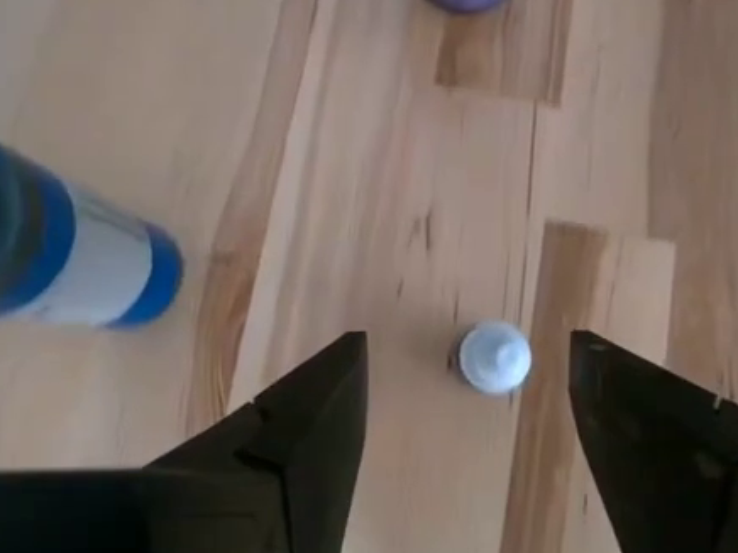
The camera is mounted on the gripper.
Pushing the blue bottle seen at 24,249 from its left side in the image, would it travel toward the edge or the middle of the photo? the middle
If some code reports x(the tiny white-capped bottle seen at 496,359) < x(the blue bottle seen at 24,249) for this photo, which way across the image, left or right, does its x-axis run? left
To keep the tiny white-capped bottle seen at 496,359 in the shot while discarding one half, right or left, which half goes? left
